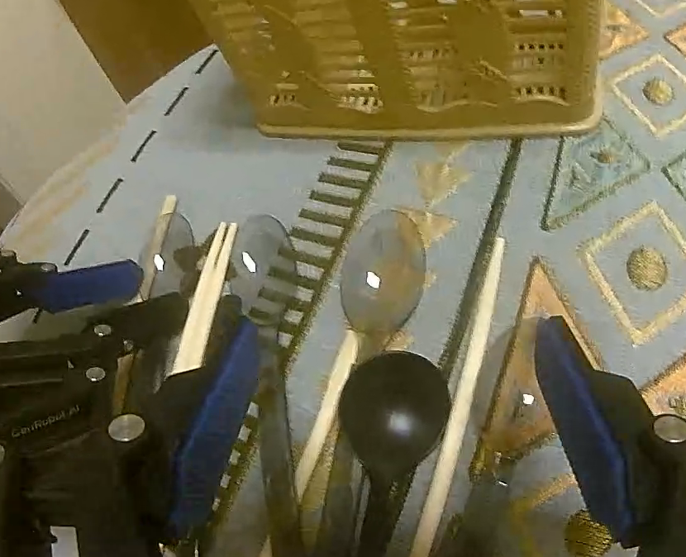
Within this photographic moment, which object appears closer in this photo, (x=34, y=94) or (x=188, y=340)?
(x=188, y=340)

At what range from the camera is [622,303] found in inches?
6.64

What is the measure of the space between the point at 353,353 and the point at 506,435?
6.6 cm

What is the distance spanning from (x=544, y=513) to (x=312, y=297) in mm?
125

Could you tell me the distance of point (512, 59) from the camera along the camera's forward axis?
18.3cm

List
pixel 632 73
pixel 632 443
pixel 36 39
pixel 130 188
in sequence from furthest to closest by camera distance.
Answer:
pixel 36 39 → pixel 130 188 → pixel 632 73 → pixel 632 443

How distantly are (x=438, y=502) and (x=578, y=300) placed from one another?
0.089 m

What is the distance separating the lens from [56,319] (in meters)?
0.260

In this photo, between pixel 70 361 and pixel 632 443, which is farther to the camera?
pixel 70 361

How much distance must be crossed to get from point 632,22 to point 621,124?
87 millimetres

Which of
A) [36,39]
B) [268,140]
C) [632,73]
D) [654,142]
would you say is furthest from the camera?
[36,39]

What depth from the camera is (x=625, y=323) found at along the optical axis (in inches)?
6.50

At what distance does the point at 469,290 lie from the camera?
19.3cm

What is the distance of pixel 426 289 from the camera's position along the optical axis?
0.655 ft

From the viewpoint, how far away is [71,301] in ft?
0.708

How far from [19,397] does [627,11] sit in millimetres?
350

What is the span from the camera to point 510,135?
0.219 metres

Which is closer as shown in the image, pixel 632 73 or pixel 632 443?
pixel 632 443

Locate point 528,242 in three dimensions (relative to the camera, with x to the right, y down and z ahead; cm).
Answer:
(7.4, -1.3, 19.4)

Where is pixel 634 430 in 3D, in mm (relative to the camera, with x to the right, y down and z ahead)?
(50, 29, 76)

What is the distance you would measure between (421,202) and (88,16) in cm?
67.4

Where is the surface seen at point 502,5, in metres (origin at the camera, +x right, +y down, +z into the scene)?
(0.057, -0.100, 0.161)

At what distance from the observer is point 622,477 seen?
70 millimetres
